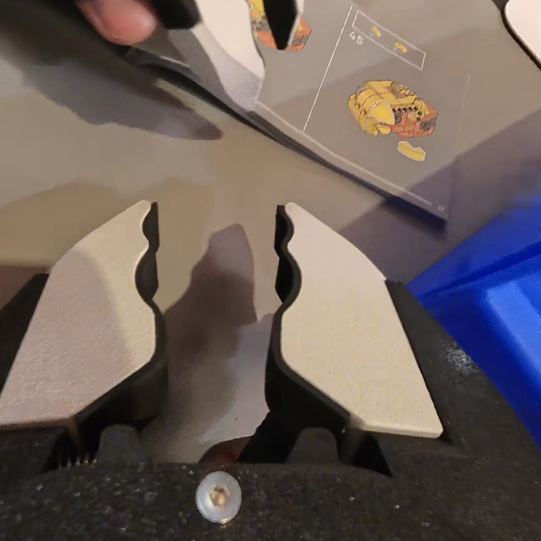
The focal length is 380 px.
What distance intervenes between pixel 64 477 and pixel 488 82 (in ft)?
1.101

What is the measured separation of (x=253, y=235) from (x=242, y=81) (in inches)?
2.72

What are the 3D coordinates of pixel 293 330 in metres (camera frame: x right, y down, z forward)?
(0.004, 0.012, 0.082)

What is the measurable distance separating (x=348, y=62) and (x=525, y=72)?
0.532 ft

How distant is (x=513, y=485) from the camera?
0.213ft

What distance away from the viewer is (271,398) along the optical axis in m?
0.083

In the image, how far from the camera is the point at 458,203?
0.778 feet

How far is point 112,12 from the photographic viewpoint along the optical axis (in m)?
0.100

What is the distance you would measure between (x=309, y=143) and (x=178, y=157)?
0.071 meters

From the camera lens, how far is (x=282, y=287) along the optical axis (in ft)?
0.364

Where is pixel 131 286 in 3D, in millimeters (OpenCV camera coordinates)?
(-33, 3, 86)

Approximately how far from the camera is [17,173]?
14.2 cm

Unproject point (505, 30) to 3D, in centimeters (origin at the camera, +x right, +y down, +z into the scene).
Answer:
(18.3, -19.2, 31.1)

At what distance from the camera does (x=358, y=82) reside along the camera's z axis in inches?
9.03

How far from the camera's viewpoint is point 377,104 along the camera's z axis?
0.759 ft

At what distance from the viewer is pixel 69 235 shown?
0.146 m
